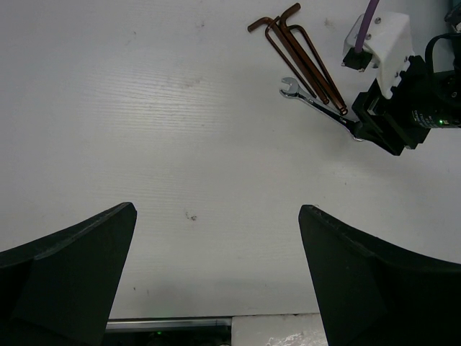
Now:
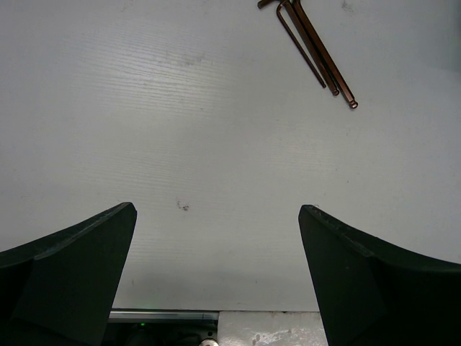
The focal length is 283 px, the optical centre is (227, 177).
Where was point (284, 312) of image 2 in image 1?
[295, 315]
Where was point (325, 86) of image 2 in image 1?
[316, 96]
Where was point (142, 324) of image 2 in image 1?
[159, 333]
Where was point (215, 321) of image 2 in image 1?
[229, 326]
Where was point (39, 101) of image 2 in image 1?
[56, 129]
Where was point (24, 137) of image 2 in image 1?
[43, 161]
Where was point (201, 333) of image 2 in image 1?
[215, 339]
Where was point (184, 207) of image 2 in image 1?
[192, 218]
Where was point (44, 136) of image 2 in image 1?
[61, 159]
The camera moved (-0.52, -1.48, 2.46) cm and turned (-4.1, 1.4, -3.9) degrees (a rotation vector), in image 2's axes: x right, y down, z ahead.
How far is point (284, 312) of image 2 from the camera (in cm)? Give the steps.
Match in image 1: (295, 315)
Lens distortion: small
Corrected for the turn = (295, 315) rotated by (4.1, -1.4, 3.9) degrees = (277, 294)
Shift in y = 294 − 312 = -18 px
Pixels from centre = 294 − 177 = 117 px
Depth = (focal length × move down − pixels from centre × move ahead) / shift = (283 × (-1.48) − 117 × 2.46) / (-18) = (-418.84 − 287.82) / (-18) = -706.66 / (-18) = 39.3 cm
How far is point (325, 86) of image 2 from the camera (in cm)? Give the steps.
Match in image 1: (316, 96)
Lens distortion: small
Corrected for the turn = (316, 96) rotated by (4.1, -1.4, 3.9) degrees = (316, 81)
Shift in x = 316 − 325 = -9 px, too small to triangulate
Depth ≈ 38.5 cm
